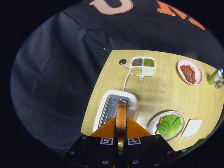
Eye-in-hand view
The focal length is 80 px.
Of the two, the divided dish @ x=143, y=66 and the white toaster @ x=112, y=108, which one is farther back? the divided dish
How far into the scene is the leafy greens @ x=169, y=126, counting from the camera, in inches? roughly 9in
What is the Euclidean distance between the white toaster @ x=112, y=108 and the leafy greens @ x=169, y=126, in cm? roughly 29cm
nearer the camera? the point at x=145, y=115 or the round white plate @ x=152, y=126 the round white plate @ x=152, y=126
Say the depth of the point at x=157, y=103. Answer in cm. roughly 32cm
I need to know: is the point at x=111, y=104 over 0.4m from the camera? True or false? false
